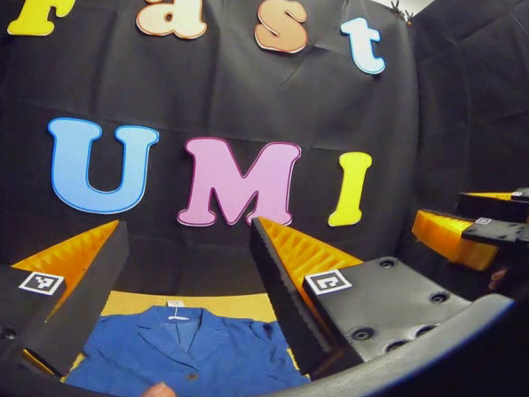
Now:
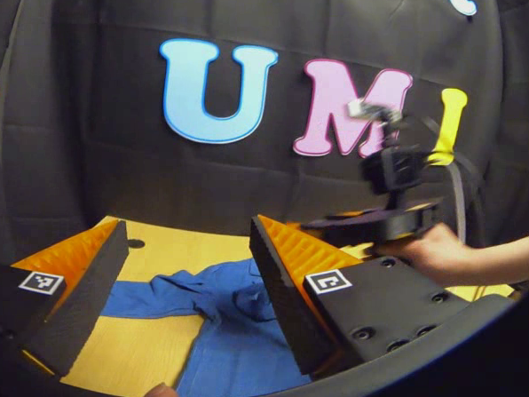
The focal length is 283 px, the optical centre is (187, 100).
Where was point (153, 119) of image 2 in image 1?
[45, 190]
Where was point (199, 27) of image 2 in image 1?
[84, 107]
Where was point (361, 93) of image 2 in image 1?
[244, 168]
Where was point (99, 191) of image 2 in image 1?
[5, 248]
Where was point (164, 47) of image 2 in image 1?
[52, 125]
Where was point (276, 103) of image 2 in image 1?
[160, 178]
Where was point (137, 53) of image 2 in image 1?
[29, 129]
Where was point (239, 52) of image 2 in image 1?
[121, 132]
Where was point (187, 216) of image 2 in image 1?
hidden
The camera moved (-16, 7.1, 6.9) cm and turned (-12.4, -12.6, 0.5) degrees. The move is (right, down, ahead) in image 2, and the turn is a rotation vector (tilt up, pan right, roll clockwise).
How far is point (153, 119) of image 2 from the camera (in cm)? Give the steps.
Match in image 1: (45, 190)
Lens distortion: too large to triangulate
Estimated depth ≈ 80.6 cm
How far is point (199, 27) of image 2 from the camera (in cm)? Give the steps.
Match in image 1: (84, 107)
Lens distortion: too large to triangulate
Estimated depth ≈ 78.4 cm
